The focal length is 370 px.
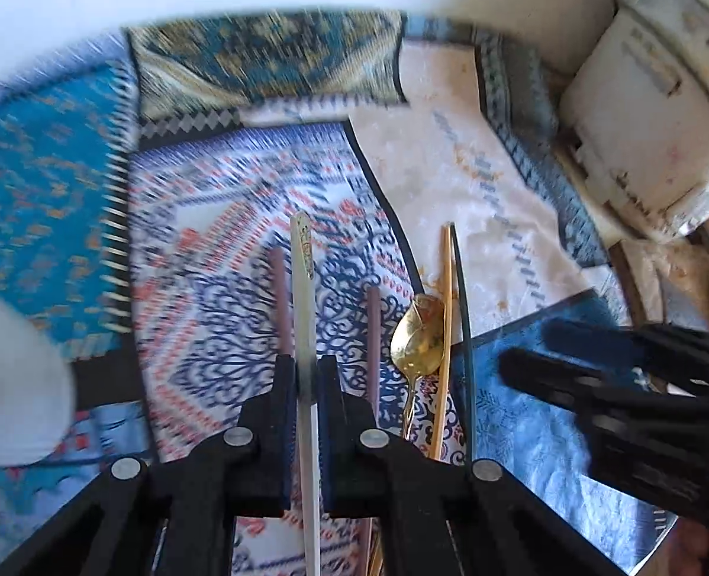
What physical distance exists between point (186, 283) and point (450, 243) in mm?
175

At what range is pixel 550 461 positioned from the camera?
20.9 centimetres

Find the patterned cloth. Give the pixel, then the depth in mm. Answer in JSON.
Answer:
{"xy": [213, 226], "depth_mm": 211}

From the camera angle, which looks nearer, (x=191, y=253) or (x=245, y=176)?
(x=191, y=253)

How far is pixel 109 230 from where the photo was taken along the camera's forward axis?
19.0 cm

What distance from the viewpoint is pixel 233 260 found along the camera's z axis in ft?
0.675

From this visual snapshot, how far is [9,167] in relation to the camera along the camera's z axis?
0.180 metres

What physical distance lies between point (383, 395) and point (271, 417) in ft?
0.399

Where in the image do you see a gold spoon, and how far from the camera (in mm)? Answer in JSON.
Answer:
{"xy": [418, 332], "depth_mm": 212}

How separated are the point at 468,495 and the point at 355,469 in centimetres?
2.6

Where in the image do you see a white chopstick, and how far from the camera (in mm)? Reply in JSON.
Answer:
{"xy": [303, 297], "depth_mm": 130}

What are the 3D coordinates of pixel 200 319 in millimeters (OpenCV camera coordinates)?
(-84, 18, 187)

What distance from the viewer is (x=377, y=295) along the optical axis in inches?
8.65

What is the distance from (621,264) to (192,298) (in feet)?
1.279

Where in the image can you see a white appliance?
[663, 102]

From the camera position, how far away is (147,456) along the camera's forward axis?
0.493 ft

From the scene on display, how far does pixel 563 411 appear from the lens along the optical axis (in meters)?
0.227

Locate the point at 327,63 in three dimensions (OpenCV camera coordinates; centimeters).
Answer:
(-1.9, -20.6, 28.9)

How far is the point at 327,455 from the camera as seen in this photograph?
3.05 inches

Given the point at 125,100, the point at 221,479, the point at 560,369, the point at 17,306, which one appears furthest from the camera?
the point at 125,100
